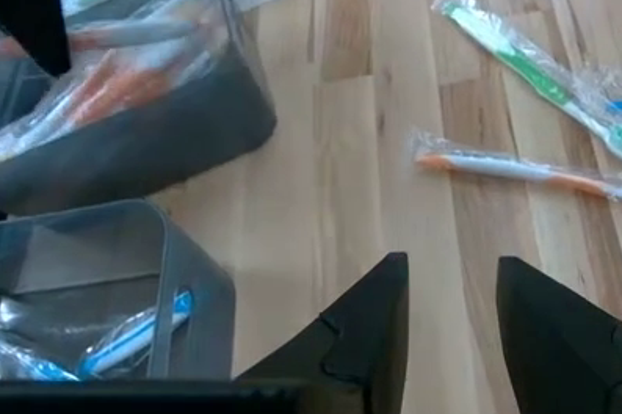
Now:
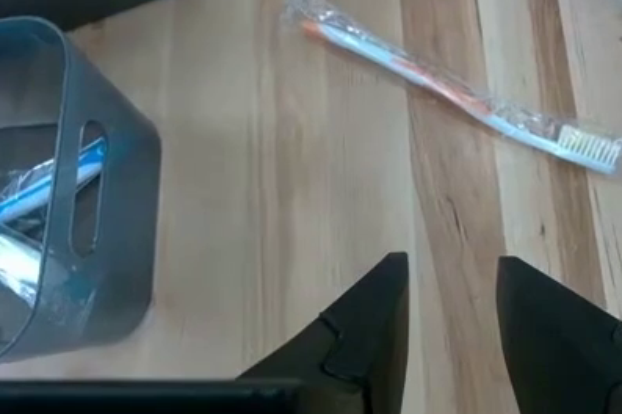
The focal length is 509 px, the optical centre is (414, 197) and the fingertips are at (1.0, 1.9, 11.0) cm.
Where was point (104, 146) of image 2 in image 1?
[188, 299]
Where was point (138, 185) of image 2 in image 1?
[217, 331]
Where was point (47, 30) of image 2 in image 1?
[147, 209]
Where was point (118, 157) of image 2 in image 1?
[201, 308]
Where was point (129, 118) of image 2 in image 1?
[210, 273]
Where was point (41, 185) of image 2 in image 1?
[131, 336]
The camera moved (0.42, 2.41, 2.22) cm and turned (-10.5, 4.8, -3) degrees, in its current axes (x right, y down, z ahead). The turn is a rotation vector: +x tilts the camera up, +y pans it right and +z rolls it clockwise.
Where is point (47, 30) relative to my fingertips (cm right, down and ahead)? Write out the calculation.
Same point in image 1: (147, 209)
Lens distortion: small
With the camera's turn undone = (147, 209) rotated by (10.5, -4.8, 3) degrees = (87, 97)
Disparity in y = 97 - 30 = 67 px
Pixels from centre = 97 - 197 = -100 px
Depth = (focal length * move down - pixels from centre * move ahead) / disparity = (509 * 2.41 - (-100) * 2.22) / 67 = (1226.69 - (-222)) / 67 = 1448.69 / 67 = 21.6 cm
Right of the camera ~ -15.8 cm
Down from the camera ~ -7.2 cm
Offset = (right, down, depth) - fingertips = (-15.8, -7.2, 21.6) - (1.0, 1.9, 11.0) = (-16.8, -9.1, 10.6) cm
Between the fingers? no
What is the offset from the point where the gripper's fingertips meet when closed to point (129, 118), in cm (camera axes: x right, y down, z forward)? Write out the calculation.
Same point in image 1: (210, 273)
Lens distortion: small
With the camera's turn undone = (210, 273) rotated by (10.5, -4.8, 3) degrees = (159, 168)
Disparity in y = 168 - 118 = 50 px
Pixels from centre = 168 - 197 = -29 px
Depth = (focal length * move down - pixels from centre * move ahead) / disparity = (509 * 2.41 - (-29) * 2.22) / 50 = (1226.69 - (-64.38)) / 50 = 1291.07 / 50 = 25.8 cm
Right of the camera ~ -14.6 cm
Down from the camera ~ -4.1 cm
Offset = (right, down, depth) - fingertips = (-14.6, -4.1, 25.8) - (1.0, 1.9, 11.0) = (-15.6, -6.0, 14.8) cm
Between the fingers? no
